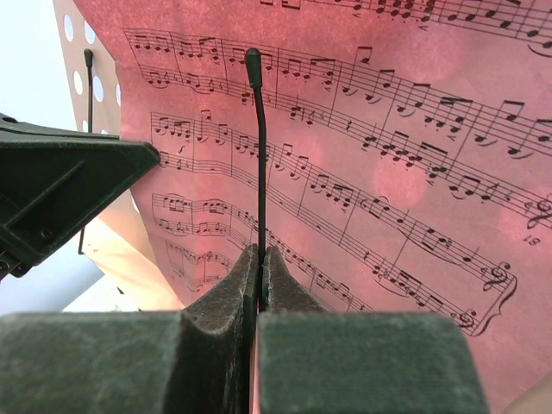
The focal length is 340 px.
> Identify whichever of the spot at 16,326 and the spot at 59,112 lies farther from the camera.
The spot at 59,112 is farther.
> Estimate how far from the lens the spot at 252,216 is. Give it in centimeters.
The depth is 18.2 centimetres.
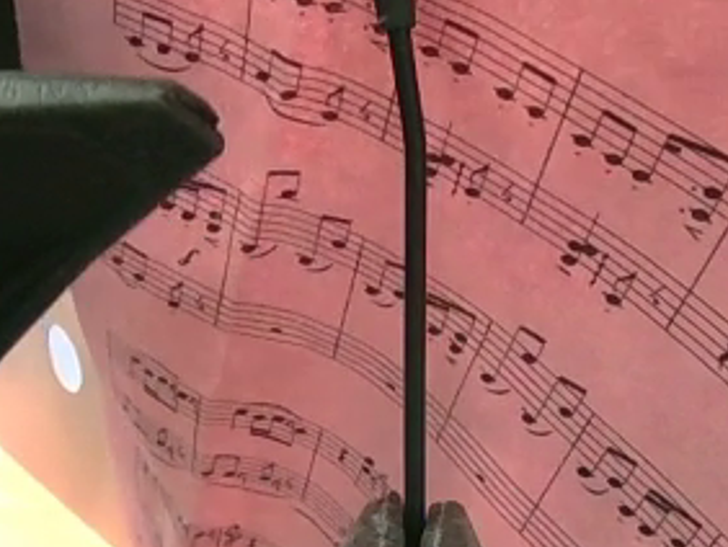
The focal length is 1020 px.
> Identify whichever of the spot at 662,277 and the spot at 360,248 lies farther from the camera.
The spot at 360,248 is farther.
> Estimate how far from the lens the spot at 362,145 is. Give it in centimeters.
The depth is 16.6 centimetres.
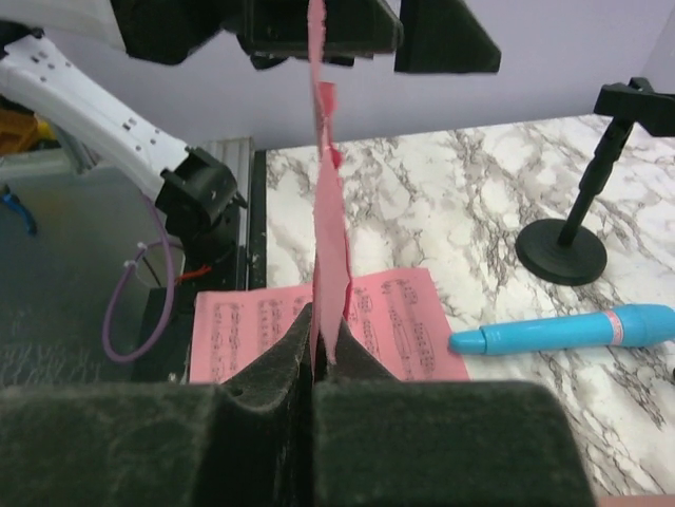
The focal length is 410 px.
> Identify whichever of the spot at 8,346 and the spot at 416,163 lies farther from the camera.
The spot at 416,163 is farther.
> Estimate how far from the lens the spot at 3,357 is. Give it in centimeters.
The depth is 48.1 centimetres.
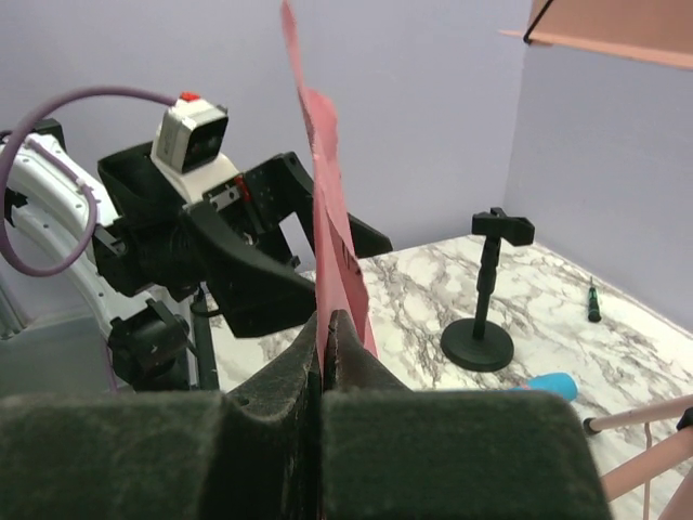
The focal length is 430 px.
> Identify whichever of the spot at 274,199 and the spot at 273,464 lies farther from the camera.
The spot at 274,199 is farther.
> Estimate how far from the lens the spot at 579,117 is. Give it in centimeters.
The depth is 79.3 centimetres.
